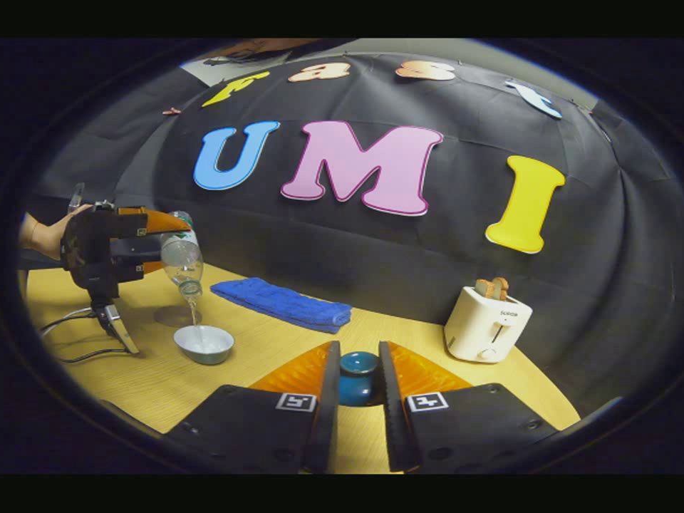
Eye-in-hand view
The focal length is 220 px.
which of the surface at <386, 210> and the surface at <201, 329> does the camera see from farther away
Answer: surface at <386, 210>
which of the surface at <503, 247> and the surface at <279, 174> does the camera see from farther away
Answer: surface at <279, 174>
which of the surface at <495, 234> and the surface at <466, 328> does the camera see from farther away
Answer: surface at <495, 234>
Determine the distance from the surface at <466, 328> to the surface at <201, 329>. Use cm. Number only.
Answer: 46.0
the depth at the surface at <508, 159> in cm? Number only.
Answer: 37.0
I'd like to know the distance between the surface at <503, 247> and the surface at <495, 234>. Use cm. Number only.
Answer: 4.5
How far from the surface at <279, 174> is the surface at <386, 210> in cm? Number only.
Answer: 31.8
